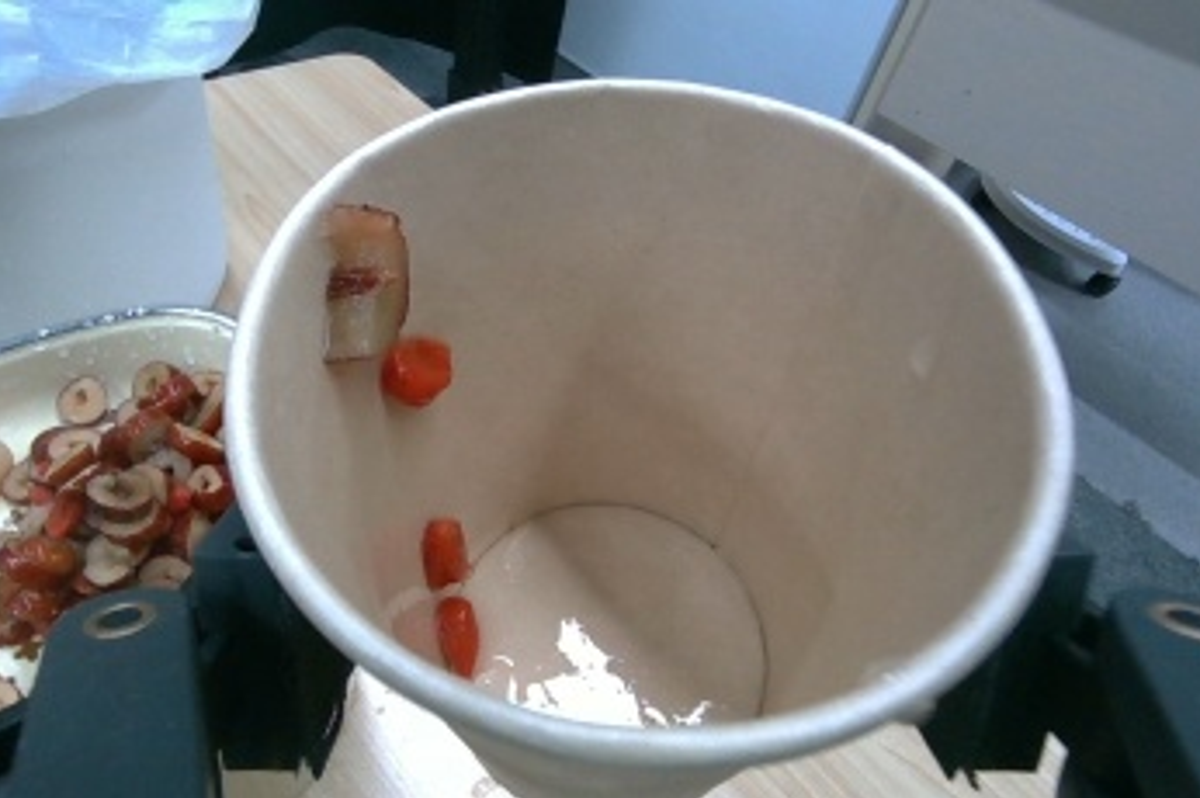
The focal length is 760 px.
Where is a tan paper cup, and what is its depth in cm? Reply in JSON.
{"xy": [736, 445], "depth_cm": 14.1}
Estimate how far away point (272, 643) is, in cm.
7.3
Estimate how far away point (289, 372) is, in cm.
7.7
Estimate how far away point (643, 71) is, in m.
1.752
